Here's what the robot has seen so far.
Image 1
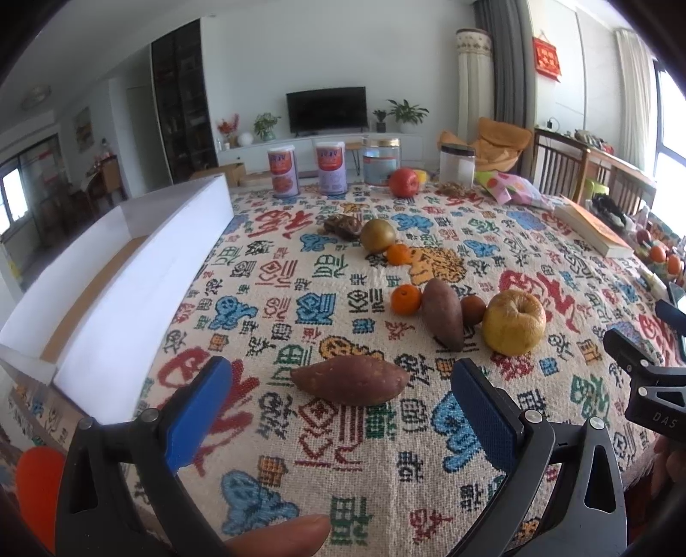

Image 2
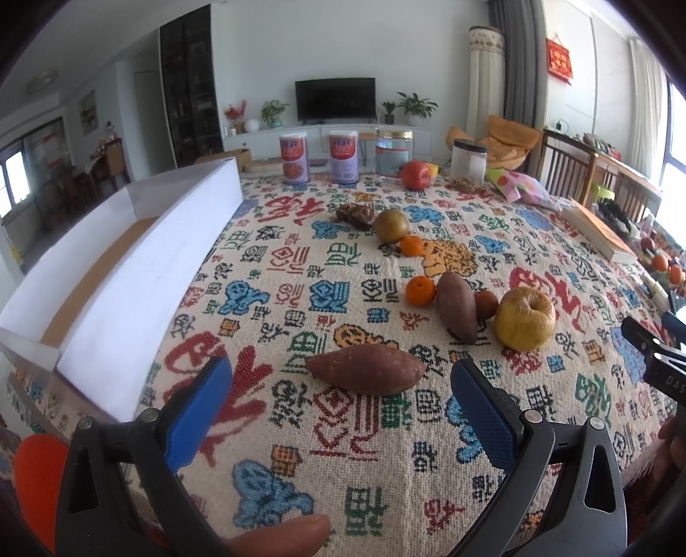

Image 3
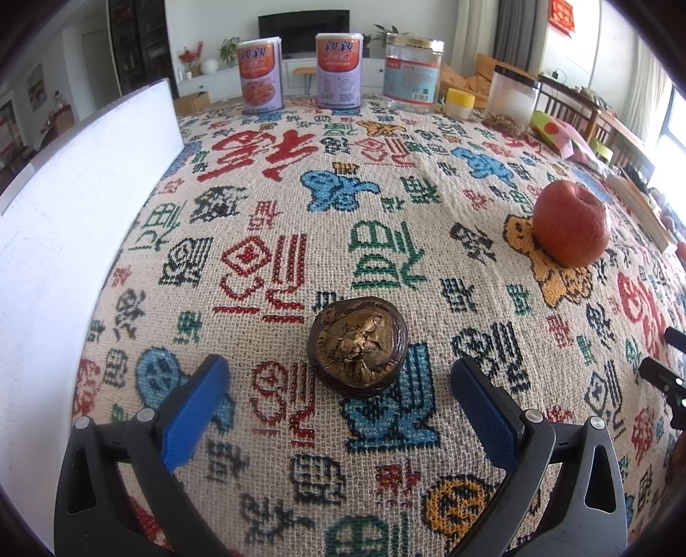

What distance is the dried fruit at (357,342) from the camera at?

approximately 9.2 cm

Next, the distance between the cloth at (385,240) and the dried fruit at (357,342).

approximately 8.4 cm

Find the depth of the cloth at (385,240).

approximately 15.8 cm

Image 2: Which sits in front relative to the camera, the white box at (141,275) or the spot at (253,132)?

the white box at (141,275)

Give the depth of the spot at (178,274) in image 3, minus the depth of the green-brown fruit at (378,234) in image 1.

-19.7 cm

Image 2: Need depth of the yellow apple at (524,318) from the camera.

approximately 18.7 cm

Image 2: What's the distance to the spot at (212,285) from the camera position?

approximately 30.6 cm

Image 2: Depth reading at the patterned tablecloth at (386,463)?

approximately 15.0 cm

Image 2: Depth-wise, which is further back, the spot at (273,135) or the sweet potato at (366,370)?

the spot at (273,135)

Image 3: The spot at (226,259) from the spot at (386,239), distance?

approximately 9.8 cm

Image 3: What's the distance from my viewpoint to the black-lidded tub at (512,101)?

approximately 28.0 cm

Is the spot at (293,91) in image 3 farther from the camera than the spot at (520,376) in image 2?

yes

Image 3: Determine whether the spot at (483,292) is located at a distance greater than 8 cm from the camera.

yes

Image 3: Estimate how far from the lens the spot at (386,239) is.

approximately 15.8 cm

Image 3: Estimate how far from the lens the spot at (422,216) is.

approximately 17.2 cm

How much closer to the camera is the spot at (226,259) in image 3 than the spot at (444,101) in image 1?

209.9 cm

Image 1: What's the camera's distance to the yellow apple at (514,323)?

approximately 18.6 cm

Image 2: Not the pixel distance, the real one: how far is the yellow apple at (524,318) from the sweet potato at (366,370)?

approximately 14.4 cm

